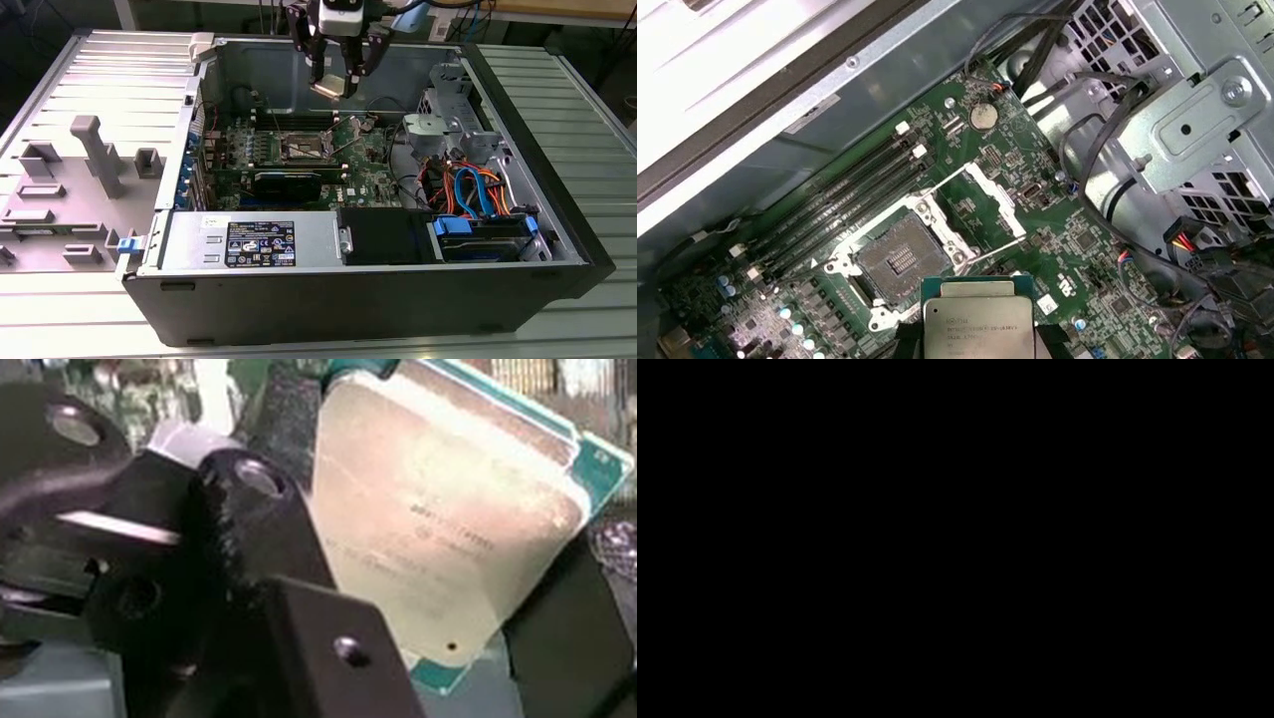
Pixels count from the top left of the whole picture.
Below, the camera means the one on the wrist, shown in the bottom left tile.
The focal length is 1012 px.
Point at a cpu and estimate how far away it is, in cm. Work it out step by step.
Position in the image: (455, 495)
Edges: (321, 399), (538, 580)
Size in the image = √((538 - 321)² + (580 - 399)²) = 283 px
Physical size ≈ 4.4 cm
Depth = focal length · physical size / size in the image = 1012 · 4.4 / 283 = 15.7 cm
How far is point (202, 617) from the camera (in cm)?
11.0
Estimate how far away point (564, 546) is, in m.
0.155
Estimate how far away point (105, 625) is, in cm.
11.6
